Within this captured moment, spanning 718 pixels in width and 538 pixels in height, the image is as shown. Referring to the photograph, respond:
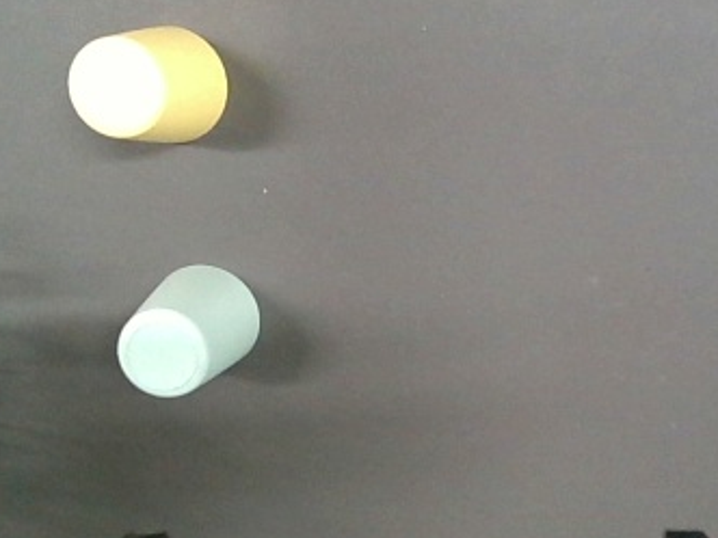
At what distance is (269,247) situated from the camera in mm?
586

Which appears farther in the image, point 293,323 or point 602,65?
point 293,323

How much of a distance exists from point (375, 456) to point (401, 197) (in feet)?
0.628

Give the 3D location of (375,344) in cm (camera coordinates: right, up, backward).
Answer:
(1.3, -5.3, -59.2)

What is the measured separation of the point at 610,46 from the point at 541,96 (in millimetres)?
54

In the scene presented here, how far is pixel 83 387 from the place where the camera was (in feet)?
2.061

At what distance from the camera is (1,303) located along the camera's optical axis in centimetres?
62.1

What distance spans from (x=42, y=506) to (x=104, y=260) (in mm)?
201

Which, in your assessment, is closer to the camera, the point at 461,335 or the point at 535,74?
the point at 535,74

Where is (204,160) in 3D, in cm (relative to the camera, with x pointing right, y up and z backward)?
(-10.2, 7.3, -57.7)

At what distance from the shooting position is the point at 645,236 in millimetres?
548

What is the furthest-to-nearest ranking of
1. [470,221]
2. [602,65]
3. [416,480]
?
[416,480] > [470,221] > [602,65]

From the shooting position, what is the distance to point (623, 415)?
22.83 inches

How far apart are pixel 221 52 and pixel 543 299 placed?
0.270 meters

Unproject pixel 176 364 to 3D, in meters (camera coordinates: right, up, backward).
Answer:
(-0.104, -0.055, -0.499)

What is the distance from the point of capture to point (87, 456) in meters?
0.641

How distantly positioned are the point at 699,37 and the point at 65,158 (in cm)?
42.8

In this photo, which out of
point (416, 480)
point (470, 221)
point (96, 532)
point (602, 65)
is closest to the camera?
point (602, 65)

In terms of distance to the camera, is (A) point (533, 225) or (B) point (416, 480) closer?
(A) point (533, 225)

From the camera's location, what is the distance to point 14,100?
1.920 ft

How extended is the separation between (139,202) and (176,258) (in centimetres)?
4.5

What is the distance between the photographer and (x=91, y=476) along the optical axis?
64.4 cm

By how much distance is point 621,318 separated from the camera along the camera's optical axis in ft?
1.849
